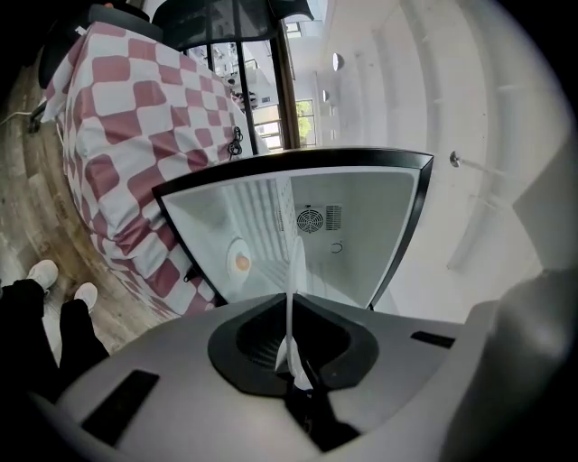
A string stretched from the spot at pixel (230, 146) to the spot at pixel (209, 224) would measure 0.377 metres.
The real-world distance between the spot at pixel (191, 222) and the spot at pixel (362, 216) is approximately 0.409 metres.
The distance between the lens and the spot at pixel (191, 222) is 0.262 metres.
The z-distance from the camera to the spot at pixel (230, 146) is 0.492 metres.
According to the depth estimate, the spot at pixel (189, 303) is 0.282 metres from the camera.
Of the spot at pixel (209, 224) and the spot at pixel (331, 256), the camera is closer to the spot at pixel (209, 224).
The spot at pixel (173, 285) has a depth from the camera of 0.247 metres.
